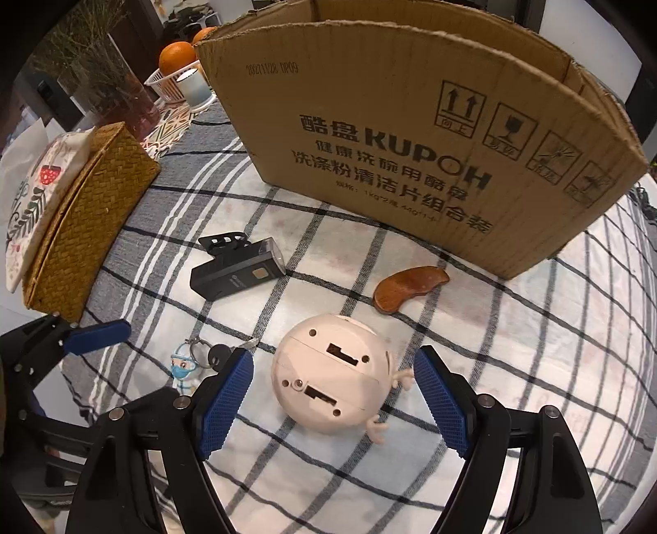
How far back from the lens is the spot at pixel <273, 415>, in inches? It's about 6.2 in away.
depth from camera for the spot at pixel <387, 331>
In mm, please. Around 167 mm.
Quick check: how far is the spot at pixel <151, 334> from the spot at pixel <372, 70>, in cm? I get 25.3 cm.
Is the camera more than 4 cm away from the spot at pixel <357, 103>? Yes.
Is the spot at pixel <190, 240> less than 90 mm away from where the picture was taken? No.
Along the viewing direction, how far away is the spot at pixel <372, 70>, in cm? It's 7.1 cm away.
